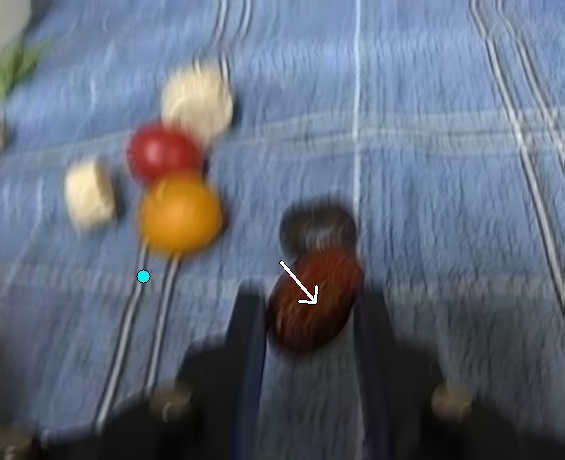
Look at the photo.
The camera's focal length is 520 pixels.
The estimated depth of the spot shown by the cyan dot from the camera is 19.8 centimetres.
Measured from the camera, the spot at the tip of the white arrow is 11.8 centimetres away.
